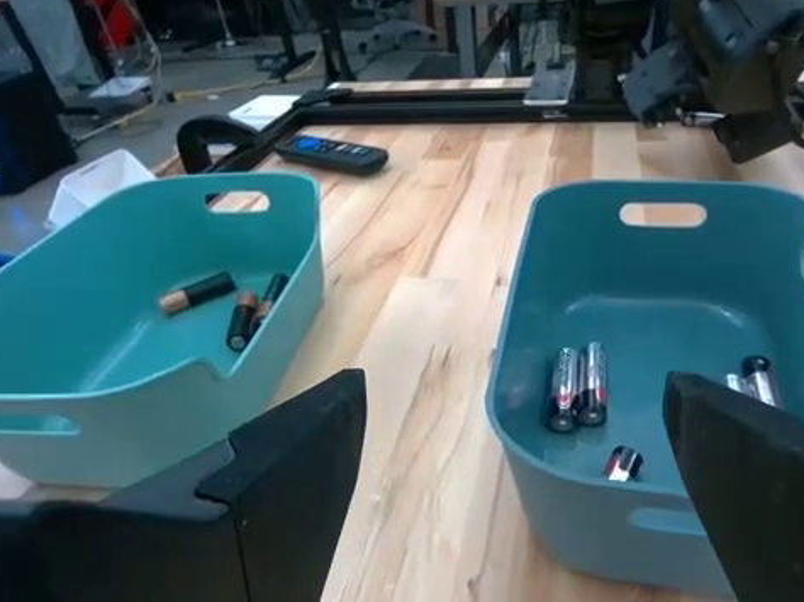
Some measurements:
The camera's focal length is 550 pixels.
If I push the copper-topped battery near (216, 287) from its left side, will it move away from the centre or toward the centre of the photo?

toward the centre

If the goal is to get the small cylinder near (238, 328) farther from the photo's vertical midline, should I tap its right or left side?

right

